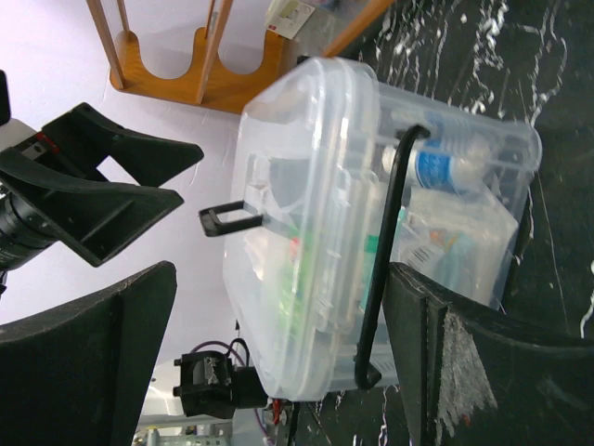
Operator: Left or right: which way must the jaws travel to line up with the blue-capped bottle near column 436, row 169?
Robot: right
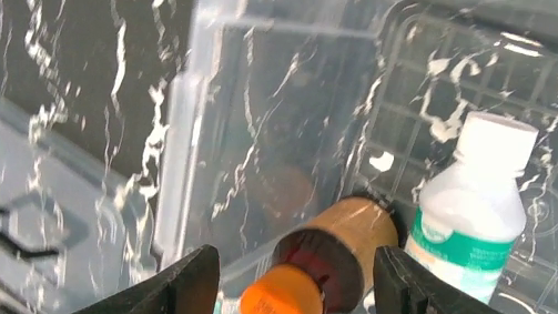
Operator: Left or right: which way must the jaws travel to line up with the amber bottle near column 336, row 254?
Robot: right
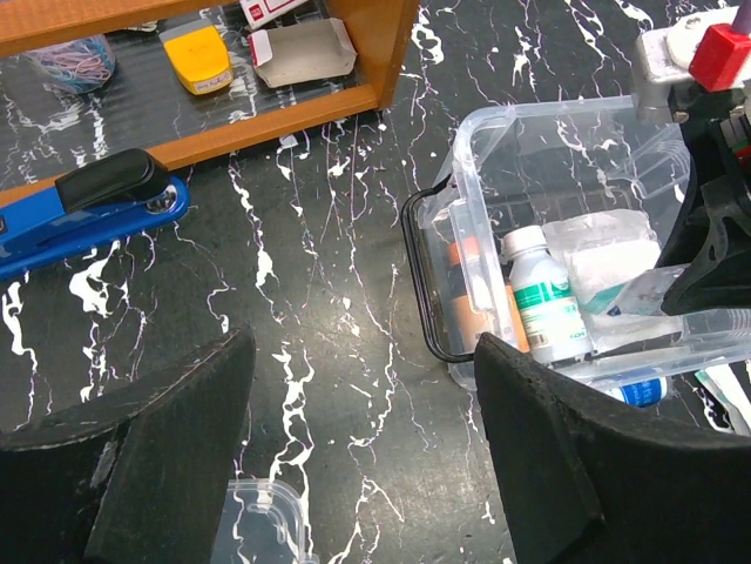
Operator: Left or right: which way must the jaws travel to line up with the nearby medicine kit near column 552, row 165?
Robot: right
